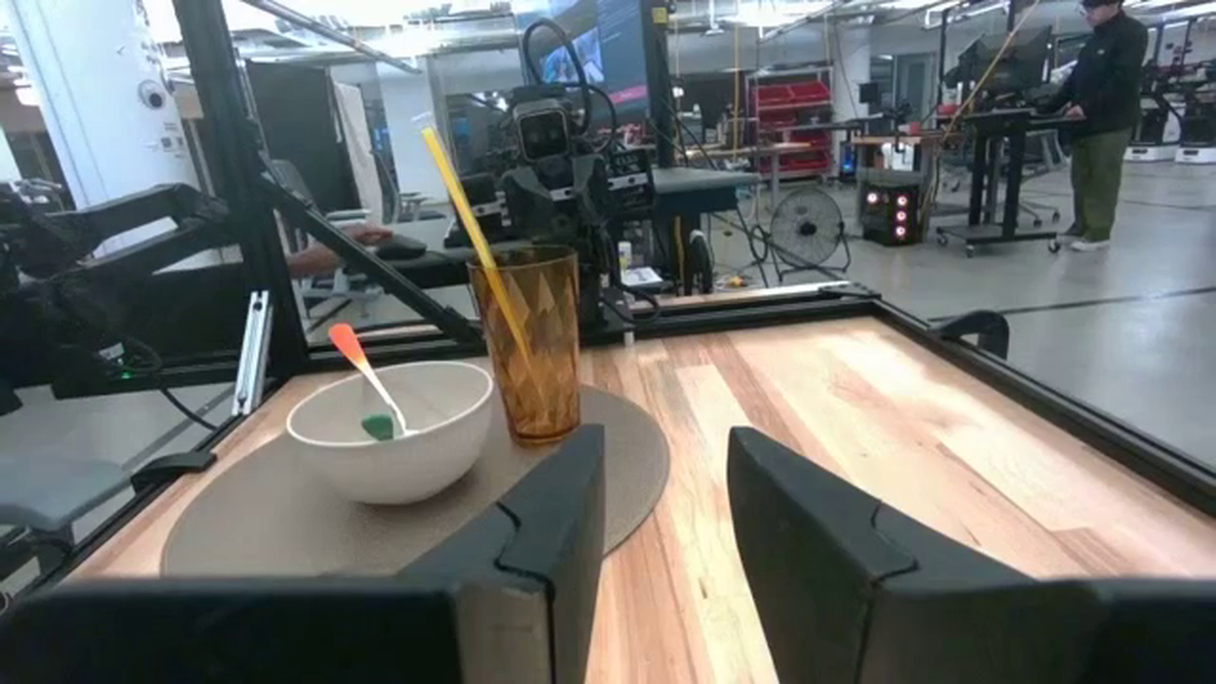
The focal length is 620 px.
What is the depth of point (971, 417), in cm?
52.6
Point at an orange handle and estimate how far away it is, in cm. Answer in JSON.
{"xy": [352, 352], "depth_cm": 54.4}
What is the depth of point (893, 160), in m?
5.21
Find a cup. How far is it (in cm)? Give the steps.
Position in the image: (532, 342)
Endpoints: (491, 356), (578, 334)
Size in pixels = sqrt((578 - 491)^2 + (356 - 334)^2) = 90 px
True size ≈ 7.6 cm
Depth = focal length * true size / size in pixels = 620 * 7.6 / 90 = 52.4 cm
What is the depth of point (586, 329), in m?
0.79
